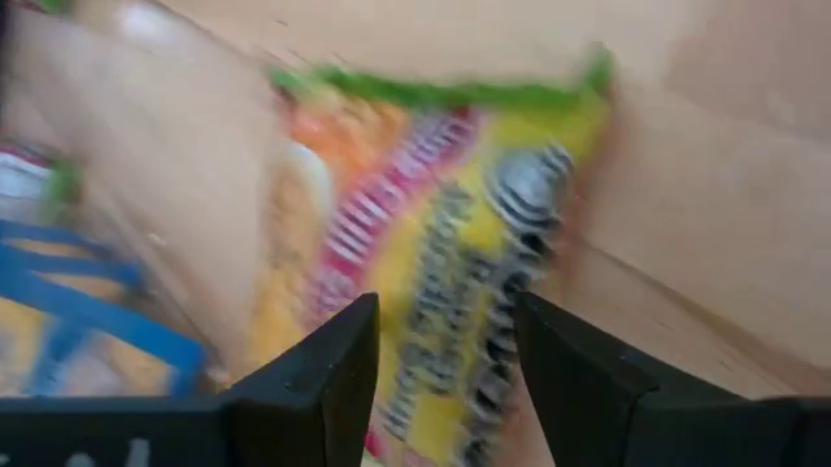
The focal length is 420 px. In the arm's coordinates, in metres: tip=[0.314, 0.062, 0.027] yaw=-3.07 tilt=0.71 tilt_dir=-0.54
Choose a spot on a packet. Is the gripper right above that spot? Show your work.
Packet: at (422, 177)
Going straight down, the gripper lands at: (458, 306)
Gap right in the picture ~ -0.012 m
Gap up in the picture ~ 0.036 m
Picture right, in the arm's axes = (cos(yaw), sin(yaw)) = (cos(-3.07), sin(-3.07)) = (-0.997, -0.072)
Picture up, in the arm's axes = (-sin(yaw), cos(yaw)) = (0.072, -0.997)
Move = gap right * picture right + gap up * picture up = -0.012 * (-0.997, -0.072) + 0.036 * (0.072, -0.997) = (0.015, -0.035) m
Goal = tip + move = (0.314, 0.062) + (0.015, -0.035) = (0.329, 0.027) m
Distance to move = sqrt(0.015**2 + (-0.035)**2) = 0.038 m
Lined up (within 0.02 m)? 0.038 >= 0.02, so no
